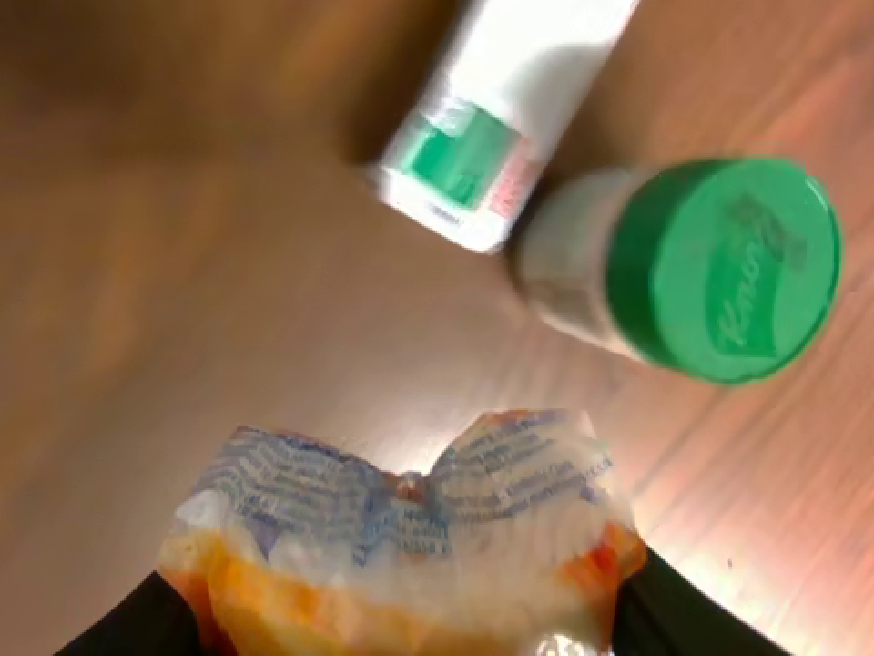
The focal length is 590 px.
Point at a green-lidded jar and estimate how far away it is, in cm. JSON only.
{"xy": [681, 256], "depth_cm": 15.4}
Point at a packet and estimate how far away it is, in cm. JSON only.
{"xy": [334, 556], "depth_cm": 6.5}
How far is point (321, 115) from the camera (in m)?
0.209
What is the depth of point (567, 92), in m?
0.198
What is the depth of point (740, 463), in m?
0.284
